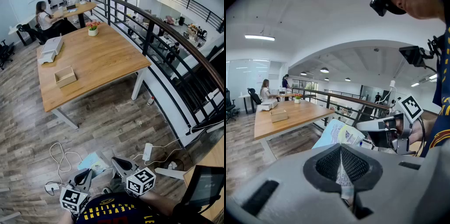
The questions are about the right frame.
Can you see whether the packet located at (340, 134) or the spot at (331, 62) is farther from the camera?
The spot at (331, 62)

Looking at this photo, what's the depth of the spot at (287, 136) in centimetres?
127 cm

distance from camera to the spot at (367, 82) in centimetres?
556 cm

The spot at (313, 59) farther than the spot at (353, 56) by in centimetres?
63 cm

How far back from the lens is the spot at (316, 60) in centimetres?
423 cm

Measure how far the spot at (398, 114) and the packet located at (340, 134) are from each other. [centimetres]
15 cm

